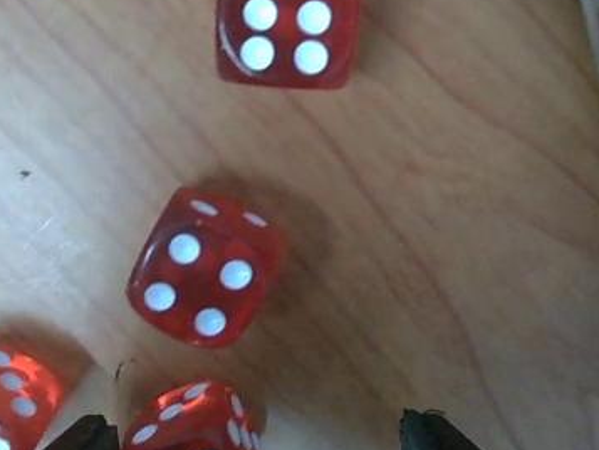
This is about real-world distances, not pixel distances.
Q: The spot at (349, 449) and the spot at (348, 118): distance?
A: 5.1 cm.
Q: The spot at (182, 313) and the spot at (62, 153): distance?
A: 3.0 cm.
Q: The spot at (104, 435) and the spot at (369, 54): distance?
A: 6.0 cm.
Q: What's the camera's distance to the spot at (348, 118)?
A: 9.0 cm.
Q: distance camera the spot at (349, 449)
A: 10.3 cm.
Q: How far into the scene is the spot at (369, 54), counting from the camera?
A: 8.8 cm.
